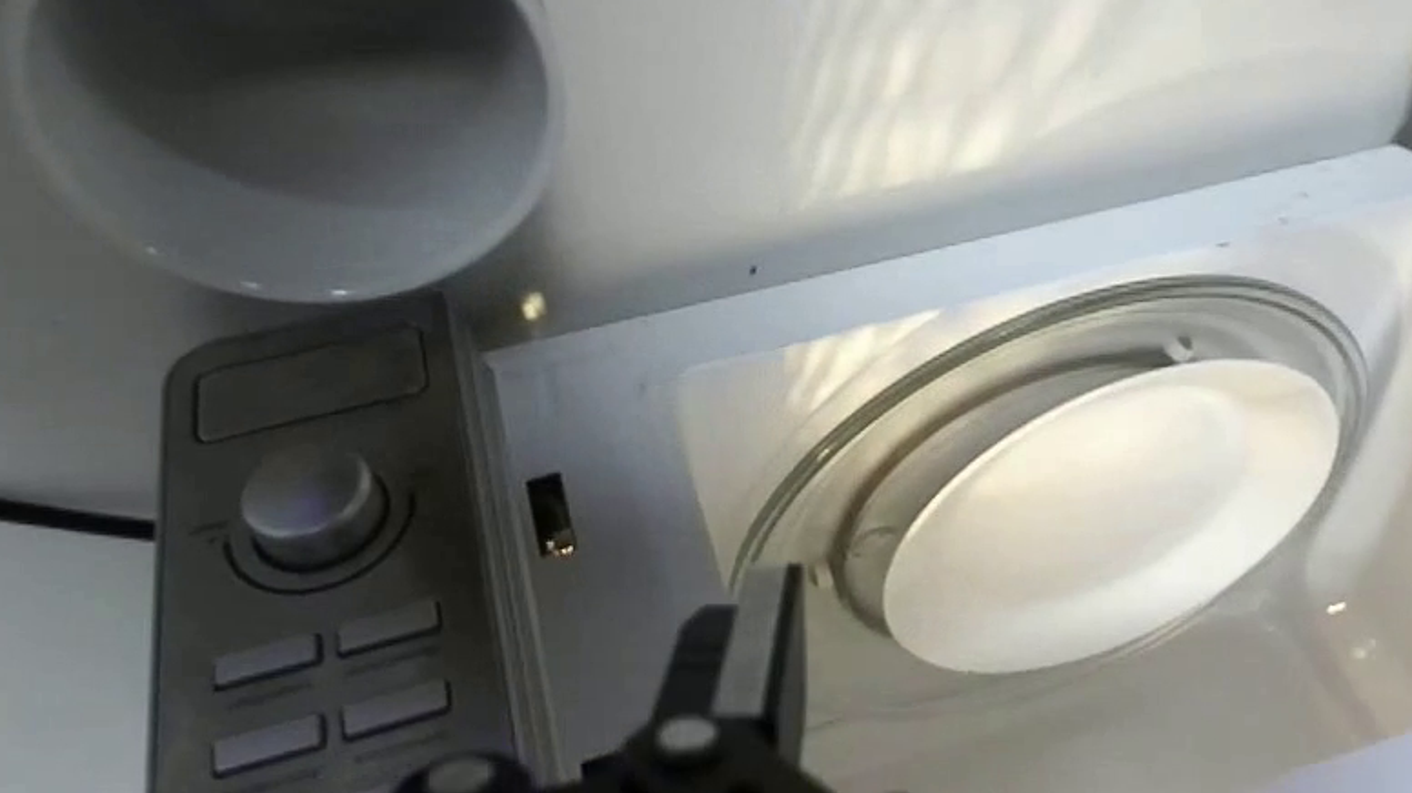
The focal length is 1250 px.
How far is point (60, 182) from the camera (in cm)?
20.8
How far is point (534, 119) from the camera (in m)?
0.237
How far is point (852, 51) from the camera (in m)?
0.361
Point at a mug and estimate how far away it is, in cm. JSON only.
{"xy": [282, 91], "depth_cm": 26.3}
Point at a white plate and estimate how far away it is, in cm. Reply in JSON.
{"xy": [1149, 488], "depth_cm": 49.3}
